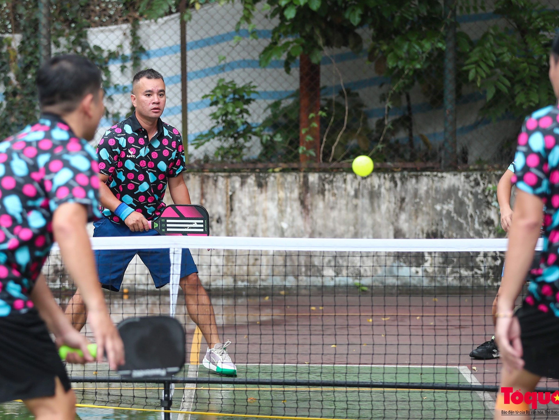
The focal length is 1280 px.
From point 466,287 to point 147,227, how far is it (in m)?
7.45

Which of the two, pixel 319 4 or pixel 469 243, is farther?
pixel 319 4

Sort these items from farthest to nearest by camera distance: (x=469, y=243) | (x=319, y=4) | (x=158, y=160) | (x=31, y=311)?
(x=319, y=4) → (x=158, y=160) → (x=469, y=243) → (x=31, y=311)

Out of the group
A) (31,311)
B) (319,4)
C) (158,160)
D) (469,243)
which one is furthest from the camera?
(319,4)

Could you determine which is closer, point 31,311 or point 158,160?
point 31,311

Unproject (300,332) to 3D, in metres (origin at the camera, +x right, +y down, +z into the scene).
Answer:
(0.20, 1.14, 12.00)

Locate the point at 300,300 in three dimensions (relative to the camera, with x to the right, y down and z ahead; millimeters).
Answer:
(251, 1069, 15210)

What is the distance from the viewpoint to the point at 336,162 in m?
16.1

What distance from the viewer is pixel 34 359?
14.3 ft

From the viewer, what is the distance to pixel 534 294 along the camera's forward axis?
4.55m

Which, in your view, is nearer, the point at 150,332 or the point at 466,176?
the point at 150,332

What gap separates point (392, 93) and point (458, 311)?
3499mm

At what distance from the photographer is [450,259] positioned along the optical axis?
50.8ft

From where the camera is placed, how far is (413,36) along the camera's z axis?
15.3 meters

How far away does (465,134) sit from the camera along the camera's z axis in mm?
16564

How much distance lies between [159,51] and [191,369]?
7810mm

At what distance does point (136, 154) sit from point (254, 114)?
293 inches

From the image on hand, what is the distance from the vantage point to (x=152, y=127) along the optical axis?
9.42 metres

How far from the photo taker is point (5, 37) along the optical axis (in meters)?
15.9

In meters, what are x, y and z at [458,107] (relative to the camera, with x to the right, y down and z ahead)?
(2.31, -1.32, 16.52)

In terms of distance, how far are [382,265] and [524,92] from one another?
3.25 m

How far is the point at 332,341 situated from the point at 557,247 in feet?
22.9

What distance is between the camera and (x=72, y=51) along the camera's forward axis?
53.9ft
